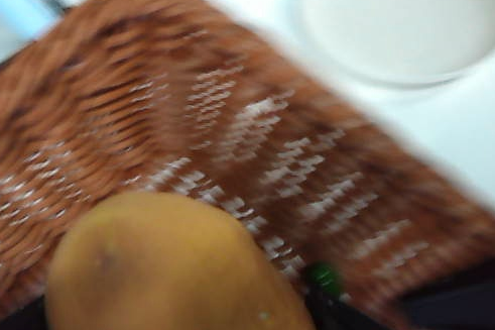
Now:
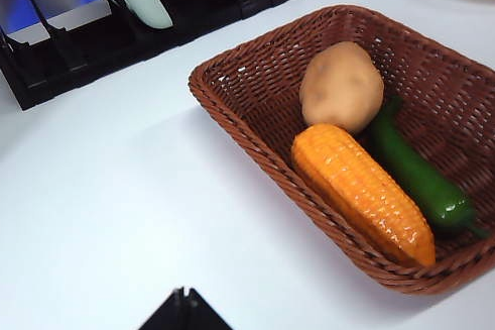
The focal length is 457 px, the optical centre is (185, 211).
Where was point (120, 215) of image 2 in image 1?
out of view
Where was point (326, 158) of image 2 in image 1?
out of view
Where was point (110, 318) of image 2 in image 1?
out of view
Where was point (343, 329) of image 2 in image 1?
out of view
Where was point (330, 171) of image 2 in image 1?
out of view
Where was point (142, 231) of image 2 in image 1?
out of view
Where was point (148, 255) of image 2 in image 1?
out of view
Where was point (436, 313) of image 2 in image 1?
out of view
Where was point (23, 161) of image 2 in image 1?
out of view
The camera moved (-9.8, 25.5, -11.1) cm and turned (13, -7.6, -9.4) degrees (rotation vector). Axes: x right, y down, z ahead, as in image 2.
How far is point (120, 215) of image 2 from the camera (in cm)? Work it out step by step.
Same point in image 1: out of view, so can't triangulate
Depth by eye ≈ 42.2 cm
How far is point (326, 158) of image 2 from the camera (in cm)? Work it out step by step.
Same point in image 1: out of view, so can't triangulate
Depth by eye ≈ 33.5 cm
